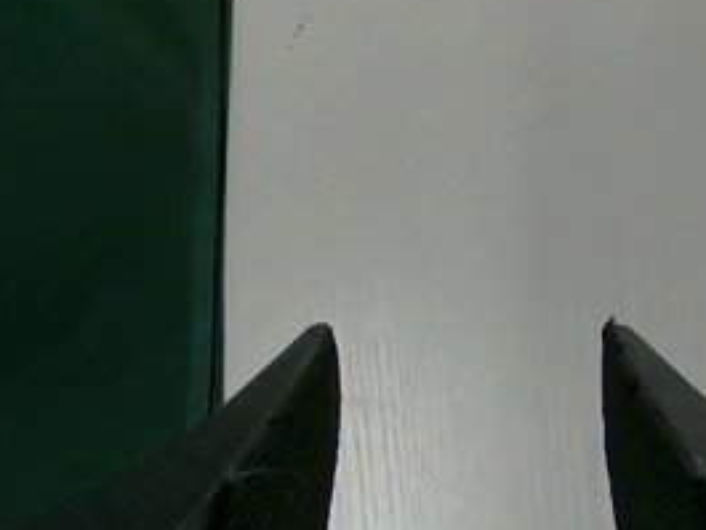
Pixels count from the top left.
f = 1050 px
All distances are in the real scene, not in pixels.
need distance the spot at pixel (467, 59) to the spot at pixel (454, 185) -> Estimated: 4.2 centimeters.
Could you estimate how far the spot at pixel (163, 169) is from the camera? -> About 39.2 centimeters from the camera.
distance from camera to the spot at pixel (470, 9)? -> Somewhere near 34.6 centimeters.
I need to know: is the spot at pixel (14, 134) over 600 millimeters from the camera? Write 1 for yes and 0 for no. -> 0
